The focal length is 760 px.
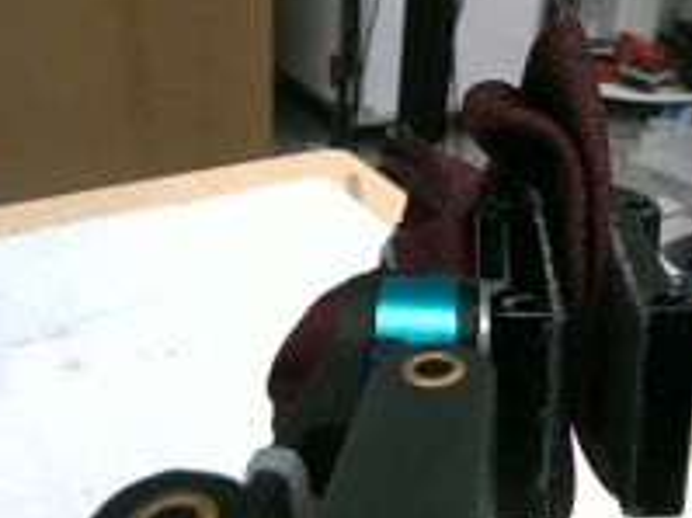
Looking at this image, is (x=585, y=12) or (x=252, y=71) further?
(x=585, y=12)

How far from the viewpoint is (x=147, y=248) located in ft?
2.029

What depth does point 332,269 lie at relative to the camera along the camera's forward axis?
0.596m

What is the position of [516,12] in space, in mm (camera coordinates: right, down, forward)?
(590, -861, 2539)

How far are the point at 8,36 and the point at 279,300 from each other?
155.0cm

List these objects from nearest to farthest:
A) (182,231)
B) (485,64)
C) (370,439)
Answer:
(370,439) → (182,231) → (485,64)

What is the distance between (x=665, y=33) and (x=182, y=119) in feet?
7.513

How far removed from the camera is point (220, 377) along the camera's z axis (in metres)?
0.487

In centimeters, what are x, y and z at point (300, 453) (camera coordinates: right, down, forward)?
(-0.4, 1.8, 7.2)

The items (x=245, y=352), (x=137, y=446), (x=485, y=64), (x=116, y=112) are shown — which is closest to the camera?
(x=137, y=446)

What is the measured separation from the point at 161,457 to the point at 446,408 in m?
0.392

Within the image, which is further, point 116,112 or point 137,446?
point 116,112

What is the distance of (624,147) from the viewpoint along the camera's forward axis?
2.604m

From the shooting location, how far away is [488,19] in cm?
247.1

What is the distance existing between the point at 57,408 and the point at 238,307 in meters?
0.133

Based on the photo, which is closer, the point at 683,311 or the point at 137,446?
the point at 683,311

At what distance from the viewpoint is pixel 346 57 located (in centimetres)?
142.4

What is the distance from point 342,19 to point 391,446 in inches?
94.12

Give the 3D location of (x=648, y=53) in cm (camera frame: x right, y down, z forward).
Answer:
(118.3, -80.7, 278.7)

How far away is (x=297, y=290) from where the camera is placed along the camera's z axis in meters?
0.571

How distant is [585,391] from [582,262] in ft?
0.053

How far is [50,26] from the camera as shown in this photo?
6.104 feet

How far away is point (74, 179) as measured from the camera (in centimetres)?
203.3
